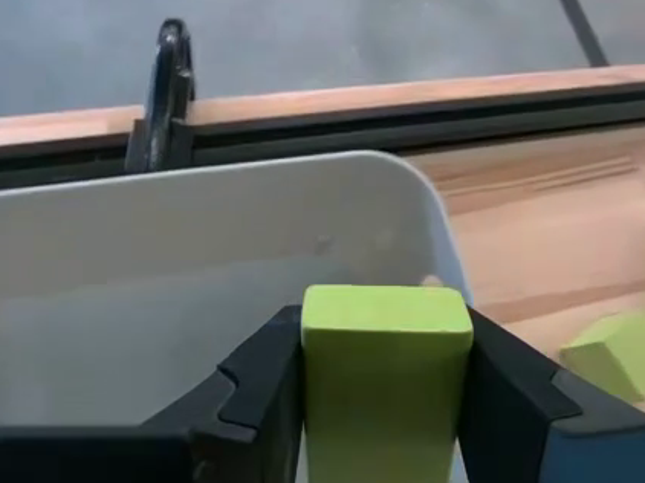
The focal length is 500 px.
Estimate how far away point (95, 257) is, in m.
0.182
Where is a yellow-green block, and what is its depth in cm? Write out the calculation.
Location: (385, 333)
Opposite edges: (306, 401), (459, 401)
Span in the image = 459 − 306 = 153 px
Real span ≈ 2.8 cm
Distance from the camera = focal length × real span / span in the image = 500 × 2.8 / 153 = 9.2 cm
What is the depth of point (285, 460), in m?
0.081
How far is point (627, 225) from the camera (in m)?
0.272
